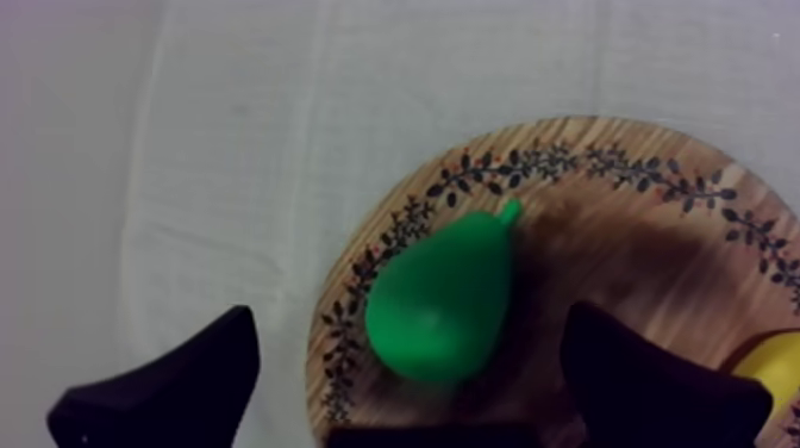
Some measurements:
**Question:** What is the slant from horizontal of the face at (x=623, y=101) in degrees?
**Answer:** 0

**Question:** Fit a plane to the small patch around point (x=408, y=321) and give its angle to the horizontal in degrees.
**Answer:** 4

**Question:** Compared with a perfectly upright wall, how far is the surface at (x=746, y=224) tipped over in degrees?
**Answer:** 82

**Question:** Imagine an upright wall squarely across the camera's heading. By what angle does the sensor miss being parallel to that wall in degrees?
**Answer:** 67

